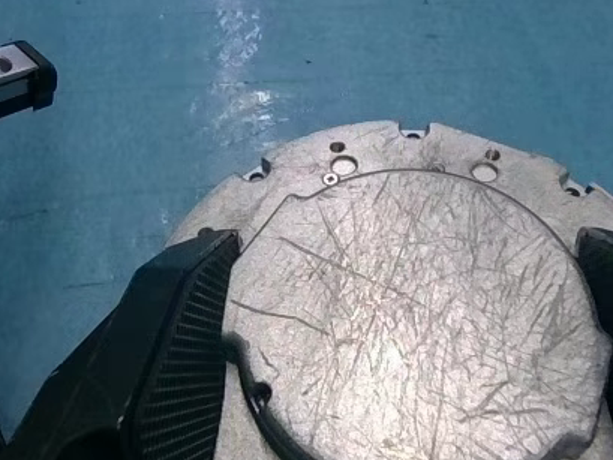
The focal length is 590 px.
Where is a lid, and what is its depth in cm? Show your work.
Position in the image: (412, 334)
Endpoints: (273, 391), (575, 267)
Size in the image = √((575 − 273)² + (391 − 267)²) = 326 px
Actual size ≈ 5.1 cm
Distance from the camera = focal length × actual size / size in the image = 590 × 5.1 / 326 = 9.2 cm
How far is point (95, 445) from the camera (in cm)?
5.9
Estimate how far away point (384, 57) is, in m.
0.185
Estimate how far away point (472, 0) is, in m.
0.204
